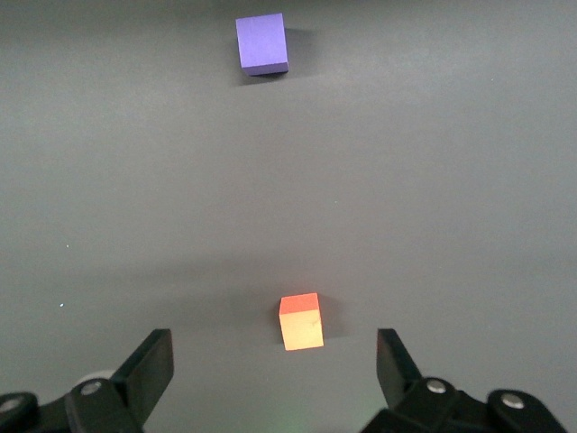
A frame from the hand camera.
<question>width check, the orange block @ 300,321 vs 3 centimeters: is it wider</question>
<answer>yes</answer>
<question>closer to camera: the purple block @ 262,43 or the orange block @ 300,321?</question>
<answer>The purple block is nearer the lens.</answer>
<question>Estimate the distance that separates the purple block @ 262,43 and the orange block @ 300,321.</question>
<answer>approx 40.2 centimeters</answer>
